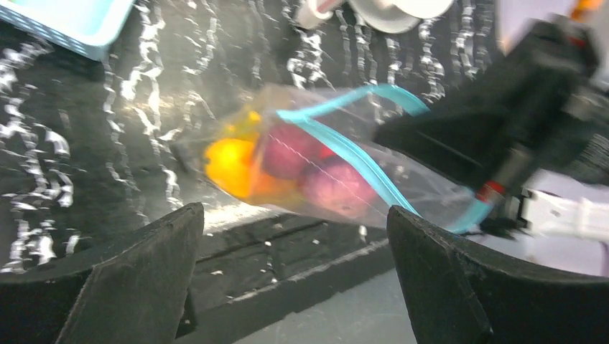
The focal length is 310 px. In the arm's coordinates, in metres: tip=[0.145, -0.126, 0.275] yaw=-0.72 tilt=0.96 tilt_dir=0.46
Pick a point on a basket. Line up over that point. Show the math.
Basket: at (79, 21)
Spot straight below the gripper: (194, 186)
Error right in the picture ≈ -0.115 m
Error up in the picture ≈ 0.174 m
Picture right, in the arm's axes = (cos(yaw), sin(yaw)) = (cos(-0.72), sin(-0.72)) = (0.752, -0.659)
Picture up, in the arm's axes = (-sin(yaw), cos(yaw)) = (0.659, 0.752)
Move = error right * picture right + error up * picture up = -0.115 * (0.752, -0.659) + 0.174 * (0.659, 0.752) = (0.028, 0.207) m
New position = tip + move = (0.145, -0.126) + (0.028, 0.207) = (0.173, 0.081) m
Length of the move = sqrt(0.028^2 + 0.207^2) = 0.209 m
Lined up to begin with (within 0.02 m)? 0.209 >= 0.02, so no
